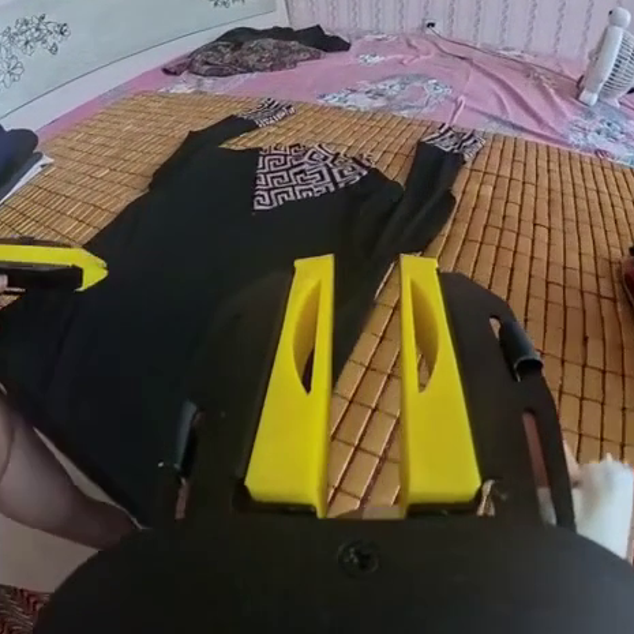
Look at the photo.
how much deeper in the frame is the spot at pixel (562, 11) than the spot at pixel (376, 376)
Answer: 71 cm more distance.
how much deeper in the frame is the spot at pixel (169, 98) than the spot at pixel (571, 272)
Answer: 59 cm more distance.
how much deeper in the frame is the spot at pixel (548, 192) than the spot at pixel (479, 416)
Answer: 48 cm more distance.
distance from camera to the spot at pixel (83, 218)?
Answer: That's 61 cm.
